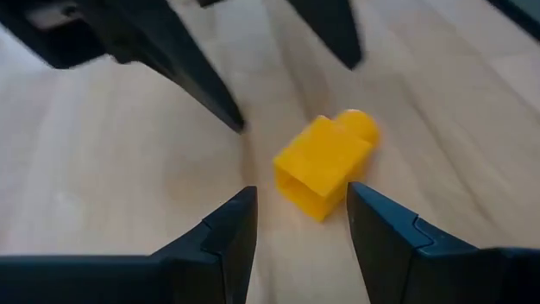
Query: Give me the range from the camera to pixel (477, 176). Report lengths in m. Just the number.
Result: 0.149
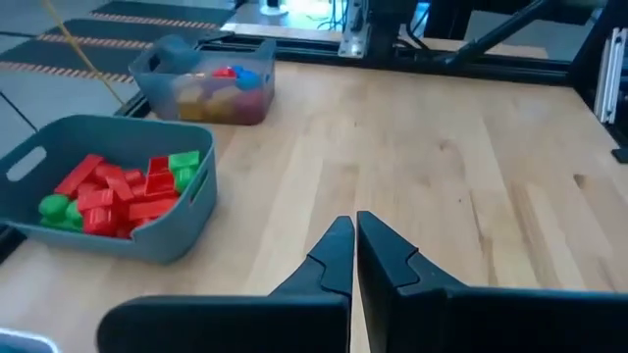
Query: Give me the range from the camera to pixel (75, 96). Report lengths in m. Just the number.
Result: 2.017
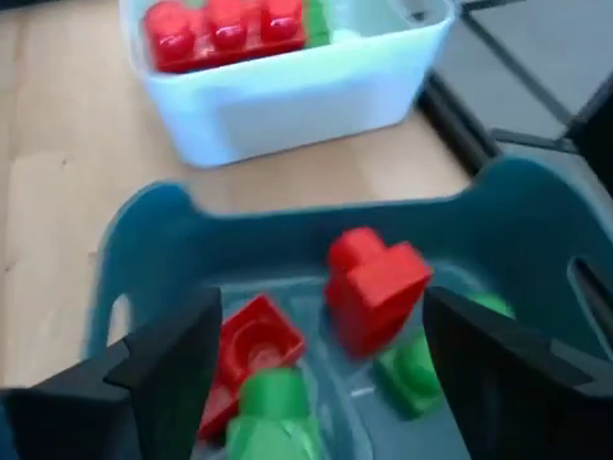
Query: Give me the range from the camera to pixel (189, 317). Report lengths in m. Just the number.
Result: 0.085
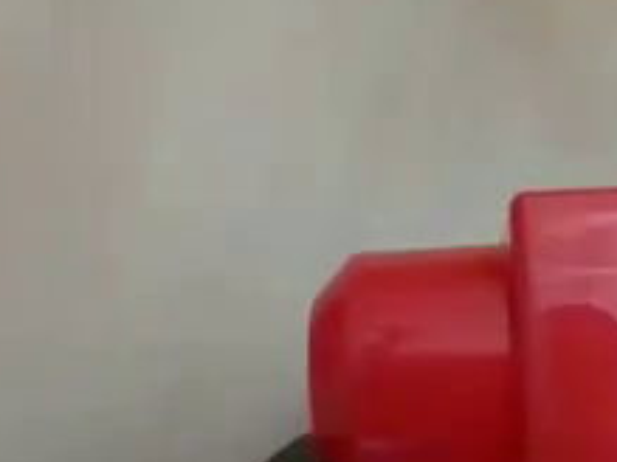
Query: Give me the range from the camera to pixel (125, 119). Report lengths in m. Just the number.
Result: 0.156
